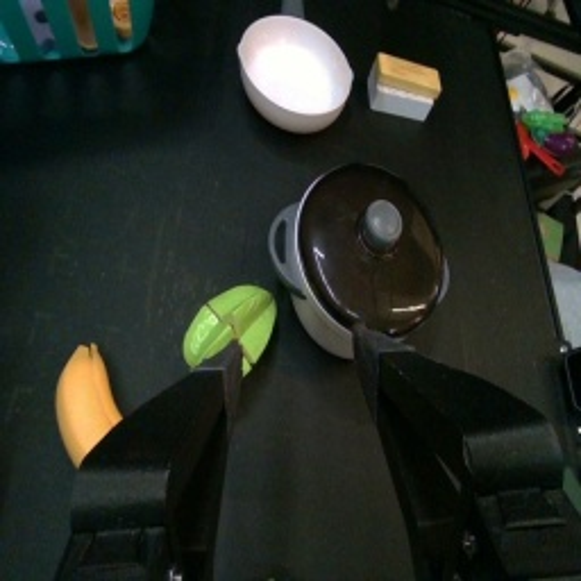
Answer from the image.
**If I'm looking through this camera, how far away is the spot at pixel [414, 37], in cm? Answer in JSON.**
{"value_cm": 46.2}

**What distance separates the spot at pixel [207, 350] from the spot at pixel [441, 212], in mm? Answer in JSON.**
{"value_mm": 271}

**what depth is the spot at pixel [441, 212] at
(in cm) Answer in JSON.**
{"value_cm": 37.7}

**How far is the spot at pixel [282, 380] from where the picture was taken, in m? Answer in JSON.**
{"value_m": 0.284}

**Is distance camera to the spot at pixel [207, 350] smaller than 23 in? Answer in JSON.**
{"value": true}

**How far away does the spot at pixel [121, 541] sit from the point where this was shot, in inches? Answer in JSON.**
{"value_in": 2.7}

